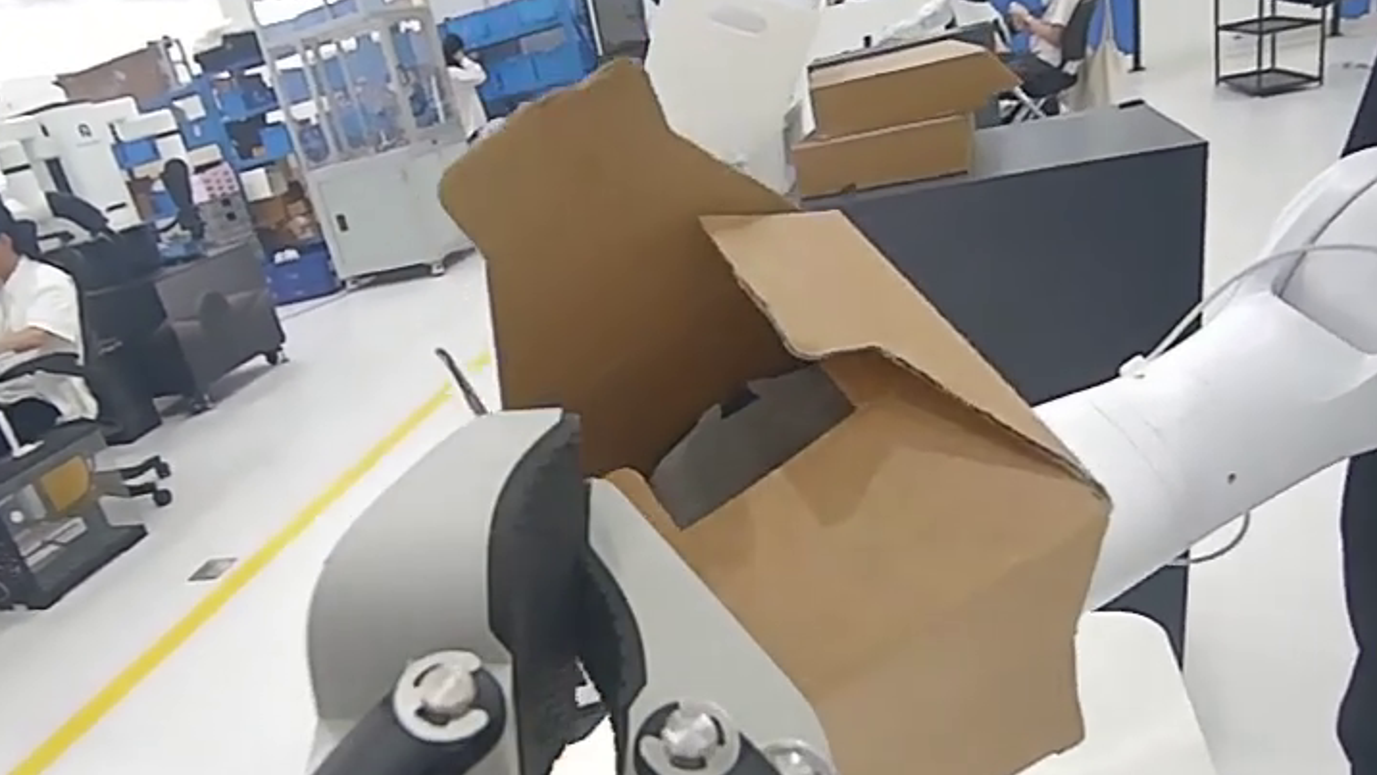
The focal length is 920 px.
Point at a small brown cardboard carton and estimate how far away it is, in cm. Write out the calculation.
Location: (893, 116)
Edges: (891, 50), (912, 179)
Apparent size = sqrt((912 - 891)^2 + (179 - 50)^2) = 131 px
Actual size ≈ 16.3 cm
Depth = focal length * actual size / apparent size = 920 * 16.3 / 131 = 114.5 cm
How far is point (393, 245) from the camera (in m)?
6.292
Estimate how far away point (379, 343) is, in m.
4.790
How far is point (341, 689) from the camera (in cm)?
10.0
